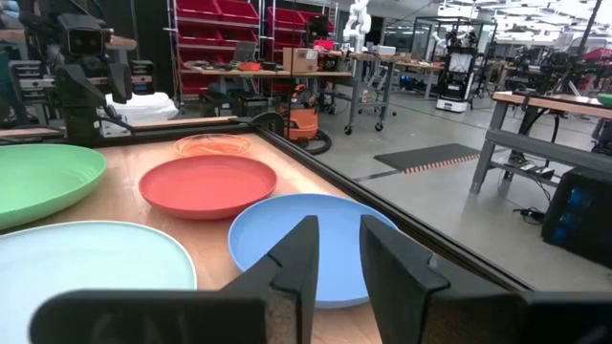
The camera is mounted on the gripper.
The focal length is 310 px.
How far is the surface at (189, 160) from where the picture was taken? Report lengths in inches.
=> 20.3 inches
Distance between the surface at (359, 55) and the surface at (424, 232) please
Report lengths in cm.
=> 328.3 centimeters
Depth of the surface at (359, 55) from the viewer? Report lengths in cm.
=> 335.8 centimeters
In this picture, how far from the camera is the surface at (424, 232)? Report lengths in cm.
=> 39.6 centimeters
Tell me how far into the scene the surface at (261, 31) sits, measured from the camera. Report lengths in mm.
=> 3746 millimeters
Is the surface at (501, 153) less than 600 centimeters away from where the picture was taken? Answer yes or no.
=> Yes
